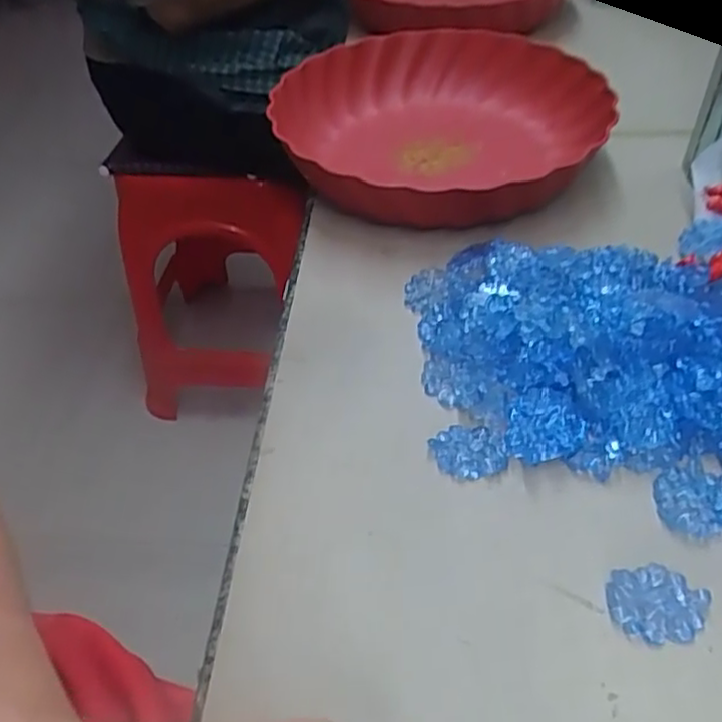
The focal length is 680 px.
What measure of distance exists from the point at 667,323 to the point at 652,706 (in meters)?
0.165

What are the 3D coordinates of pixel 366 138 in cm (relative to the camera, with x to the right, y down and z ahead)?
(0.5, -18.7, 57.2)

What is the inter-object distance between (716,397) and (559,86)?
0.973 feet

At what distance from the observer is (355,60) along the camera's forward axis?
0.521 meters

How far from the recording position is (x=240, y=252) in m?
1.436

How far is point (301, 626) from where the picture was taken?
28.0cm

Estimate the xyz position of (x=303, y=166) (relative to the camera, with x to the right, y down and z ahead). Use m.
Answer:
(-0.037, -0.125, 0.440)

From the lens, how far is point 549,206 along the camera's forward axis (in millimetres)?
455

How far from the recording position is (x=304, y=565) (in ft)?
0.977

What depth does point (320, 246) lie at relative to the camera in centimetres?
45.8

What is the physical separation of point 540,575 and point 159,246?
0.955 m

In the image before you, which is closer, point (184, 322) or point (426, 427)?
point (426, 427)

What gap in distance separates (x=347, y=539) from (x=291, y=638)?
0.048m

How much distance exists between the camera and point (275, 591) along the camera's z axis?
0.290 metres

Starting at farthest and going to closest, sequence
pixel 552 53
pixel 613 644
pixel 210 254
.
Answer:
pixel 210 254 > pixel 552 53 > pixel 613 644

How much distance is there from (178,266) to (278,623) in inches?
52.00

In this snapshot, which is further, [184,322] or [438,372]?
[184,322]

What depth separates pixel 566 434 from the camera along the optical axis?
315 mm

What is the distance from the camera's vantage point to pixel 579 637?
0.265 metres

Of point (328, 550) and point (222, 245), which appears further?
point (222, 245)

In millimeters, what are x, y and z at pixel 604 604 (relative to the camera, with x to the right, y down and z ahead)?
(97, 97, 272)

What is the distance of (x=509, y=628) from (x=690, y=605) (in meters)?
0.072

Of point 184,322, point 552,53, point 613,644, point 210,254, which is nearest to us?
point 613,644
